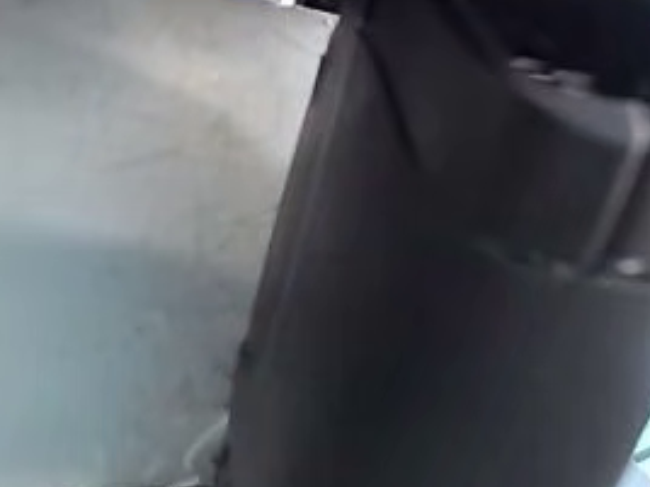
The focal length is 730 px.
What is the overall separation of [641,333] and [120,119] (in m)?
0.05

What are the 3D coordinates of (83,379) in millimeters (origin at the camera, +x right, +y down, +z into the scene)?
(-29, 16, 87)

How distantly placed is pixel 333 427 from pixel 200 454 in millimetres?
34

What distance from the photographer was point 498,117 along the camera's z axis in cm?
5.1

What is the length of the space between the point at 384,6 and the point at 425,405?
0.104 ft

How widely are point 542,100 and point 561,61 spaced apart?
11 mm

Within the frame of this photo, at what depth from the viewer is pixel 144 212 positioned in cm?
8.2

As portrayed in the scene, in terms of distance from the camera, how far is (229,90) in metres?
0.08

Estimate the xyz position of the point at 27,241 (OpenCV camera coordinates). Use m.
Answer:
(-0.033, 0.000, 0.080)

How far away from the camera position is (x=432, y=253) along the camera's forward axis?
0.06 meters

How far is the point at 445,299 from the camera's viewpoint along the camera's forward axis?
0.189ft

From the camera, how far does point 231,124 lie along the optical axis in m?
0.08

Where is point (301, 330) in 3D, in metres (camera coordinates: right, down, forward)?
(-0.002, 0.008, 0.066)

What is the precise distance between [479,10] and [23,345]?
62 millimetres

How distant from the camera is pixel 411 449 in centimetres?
6.4

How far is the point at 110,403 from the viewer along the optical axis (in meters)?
0.09

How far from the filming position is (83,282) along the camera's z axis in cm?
8.3
